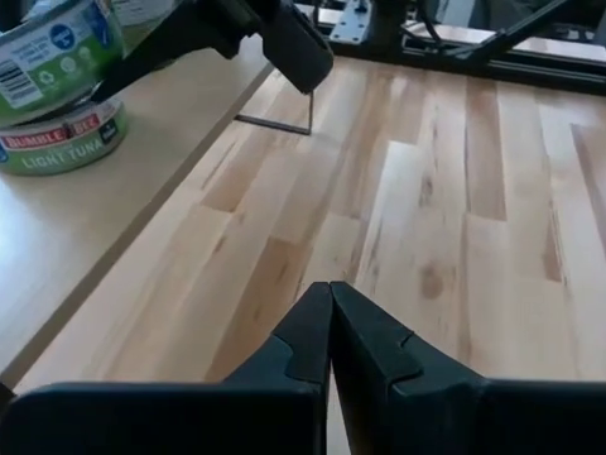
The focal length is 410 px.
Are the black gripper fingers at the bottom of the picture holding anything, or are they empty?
Empty
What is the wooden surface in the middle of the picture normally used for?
Working or placing things on
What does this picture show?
A wrist-camera view over a light wooden tabletop, with black gripper fingers at the bottom, another black robot gripper at the upper left, and green tuna cans beside it.
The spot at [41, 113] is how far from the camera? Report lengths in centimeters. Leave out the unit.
19.8
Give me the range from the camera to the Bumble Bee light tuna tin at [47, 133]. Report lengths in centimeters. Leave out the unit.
20.3
